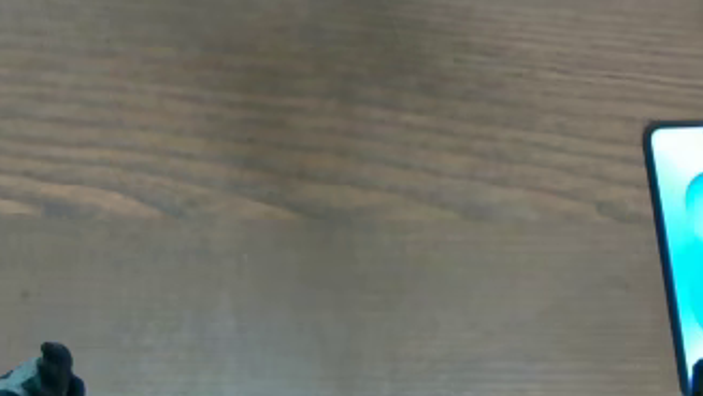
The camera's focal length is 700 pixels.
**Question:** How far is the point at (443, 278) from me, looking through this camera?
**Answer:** I'd say 37.9 cm.

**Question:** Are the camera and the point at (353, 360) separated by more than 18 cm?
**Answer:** Yes

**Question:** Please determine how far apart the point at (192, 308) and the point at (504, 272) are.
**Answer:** approx 16.6 cm

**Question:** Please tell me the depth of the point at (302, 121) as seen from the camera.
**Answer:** Close to 39.0 cm.

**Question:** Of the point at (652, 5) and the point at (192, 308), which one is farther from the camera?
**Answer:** The more distant is the point at (652, 5).

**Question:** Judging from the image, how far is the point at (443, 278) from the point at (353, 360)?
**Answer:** The distance is about 6.4 cm.

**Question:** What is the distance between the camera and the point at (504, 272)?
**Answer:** The camera is 38.2 cm from the point at (504, 272).

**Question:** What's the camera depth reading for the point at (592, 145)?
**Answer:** Somewhere near 40.2 cm.

